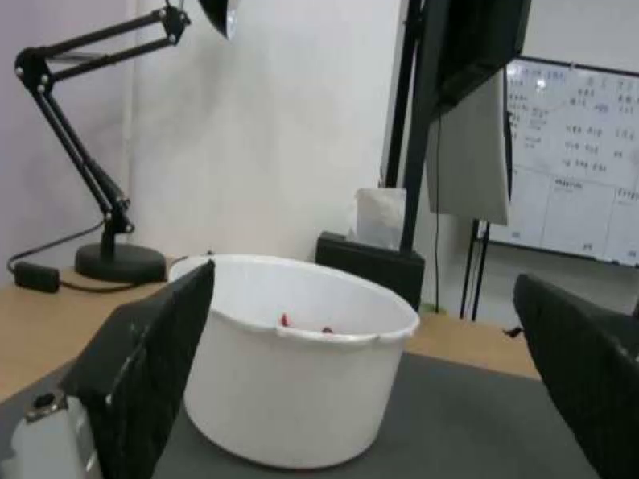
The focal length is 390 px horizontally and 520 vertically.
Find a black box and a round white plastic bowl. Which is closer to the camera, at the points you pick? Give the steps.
Black box: at (398, 271), depth ≈ 71.7 cm
Round white plastic bowl: at (294, 396), depth ≈ 28.8 cm
Compare the depths: 28.8 < 71.7
Closer to the camera: round white plastic bowl
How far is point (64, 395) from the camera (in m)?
0.077
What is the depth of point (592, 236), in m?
2.763
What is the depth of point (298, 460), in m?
0.307
